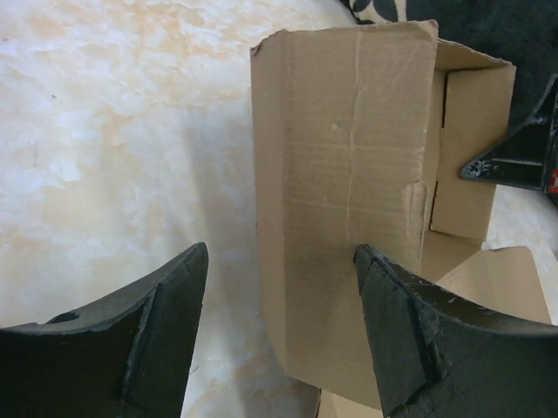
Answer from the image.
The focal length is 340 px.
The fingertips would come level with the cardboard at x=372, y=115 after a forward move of 3.7 cm.
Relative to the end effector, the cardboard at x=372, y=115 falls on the right.
